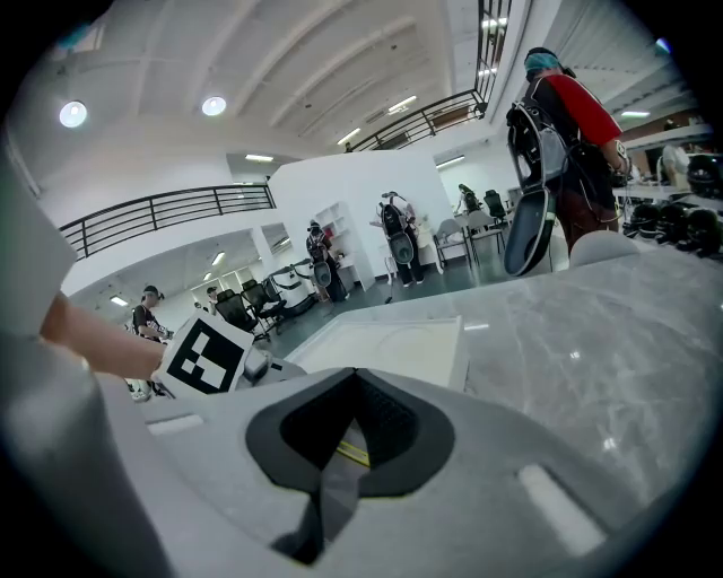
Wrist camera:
Query: Report the point-to-point distance between the point at (308, 198) and the point at (311, 351).
a: 8.22 m
b: 2.07 m
c: 1.04 m
d: 4.13 m
Result: d: 4.13 m
Query: In this picture, how far from the camera is the point at (308, 198)?
a: 1.90 m
b: 0.99 m
c: 3.64 m
d: 0.52 m
Result: c: 3.64 m
Query: Am I right that the point at (244, 230) is closer to the camera than the point at (343, 146), or not?
a: No
b: Yes
Result: b: Yes
Query: Please estimate how far the point at (454, 377) lies from the point at (383, 317).
a: 0.57 m
b: 0.13 m
c: 0.22 m
d: 0.35 m
Result: d: 0.35 m
